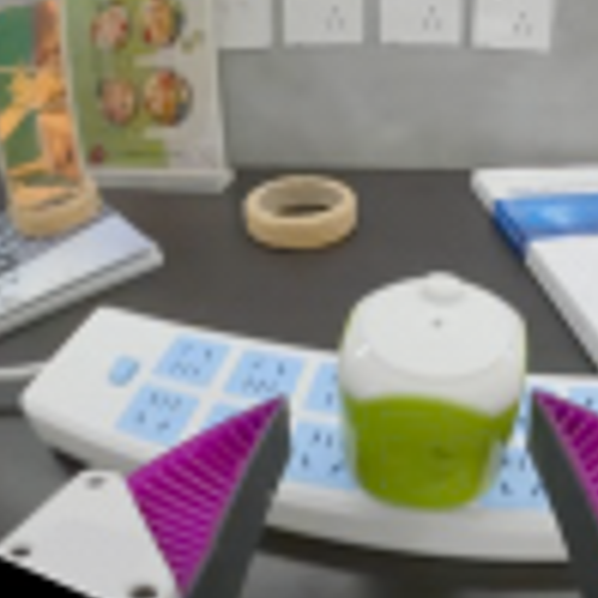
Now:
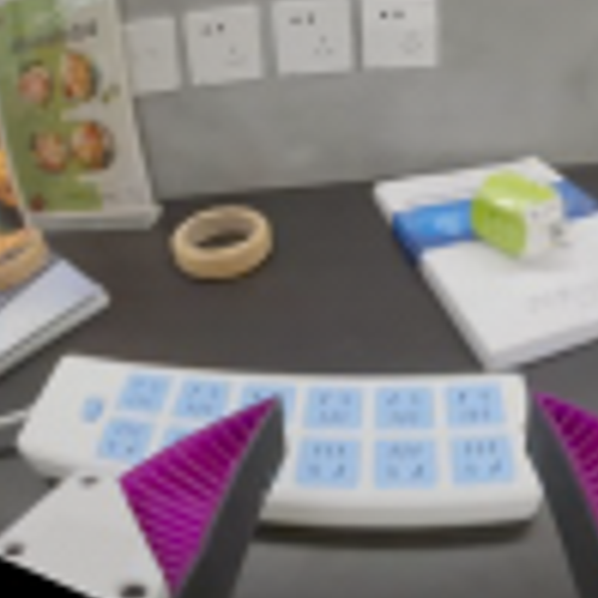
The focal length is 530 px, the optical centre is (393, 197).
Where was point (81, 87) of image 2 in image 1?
[162, 32]
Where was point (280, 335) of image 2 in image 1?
hidden
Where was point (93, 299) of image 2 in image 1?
[145, 255]
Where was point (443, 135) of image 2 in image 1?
[548, 129]
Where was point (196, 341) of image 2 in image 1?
[261, 312]
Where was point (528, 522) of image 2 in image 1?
out of view
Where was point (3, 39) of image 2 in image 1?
out of view
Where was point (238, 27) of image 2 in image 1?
out of view
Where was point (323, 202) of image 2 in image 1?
[414, 185]
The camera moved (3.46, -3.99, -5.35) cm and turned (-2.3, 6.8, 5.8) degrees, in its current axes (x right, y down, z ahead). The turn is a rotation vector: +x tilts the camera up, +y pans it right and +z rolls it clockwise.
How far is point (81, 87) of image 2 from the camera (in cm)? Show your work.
Match in image 1: (162, 32)
Lens distortion: too large to triangulate
Estimated depth ≈ 51.5 cm
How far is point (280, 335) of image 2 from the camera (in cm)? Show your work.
Match in image 1: hidden, so can't triangulate
Estimated depth ≈ 40.8 cm
